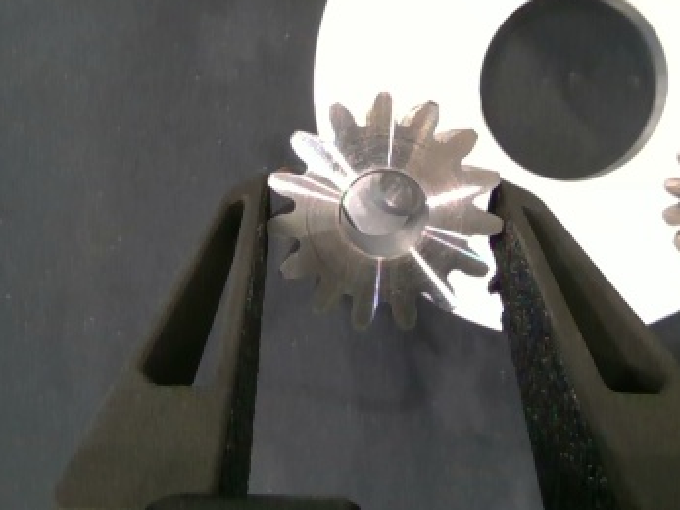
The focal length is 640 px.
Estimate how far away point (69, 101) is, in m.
0.178
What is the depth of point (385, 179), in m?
0.111
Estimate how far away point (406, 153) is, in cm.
11.1
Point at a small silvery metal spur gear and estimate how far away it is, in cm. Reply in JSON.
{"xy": [385, 220], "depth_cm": 11.2}
